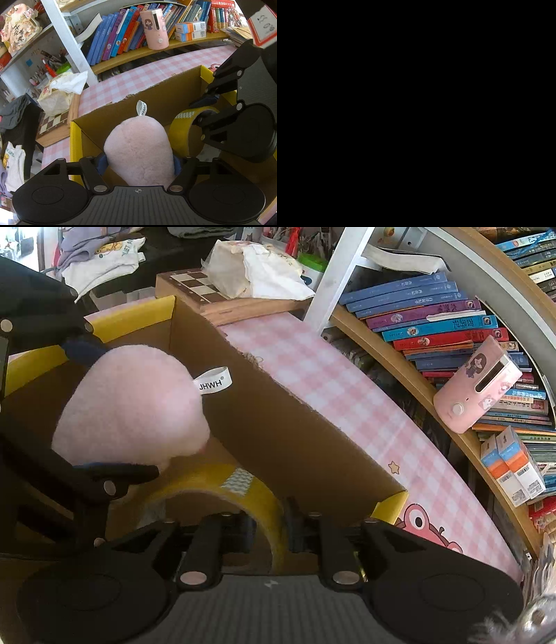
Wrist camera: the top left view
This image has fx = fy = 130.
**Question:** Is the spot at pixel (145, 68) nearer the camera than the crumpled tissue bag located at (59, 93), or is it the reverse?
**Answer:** The crumpled tissue bag located at (59, 93) is in front.

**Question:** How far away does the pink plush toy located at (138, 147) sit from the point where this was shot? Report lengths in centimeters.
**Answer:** That's 11.1 centimeters.

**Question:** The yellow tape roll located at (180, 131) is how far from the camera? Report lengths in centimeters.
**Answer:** Approximately 15.3 centimeters.

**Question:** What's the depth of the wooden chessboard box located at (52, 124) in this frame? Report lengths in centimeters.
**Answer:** The camera is 31.4 centimeters from the wooden chessboard box located at (52, 124).

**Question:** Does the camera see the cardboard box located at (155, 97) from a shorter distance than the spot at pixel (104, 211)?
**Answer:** No

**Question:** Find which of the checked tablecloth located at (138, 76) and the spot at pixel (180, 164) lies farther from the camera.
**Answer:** The more distant is the checked tablecloth located at (138, 76).

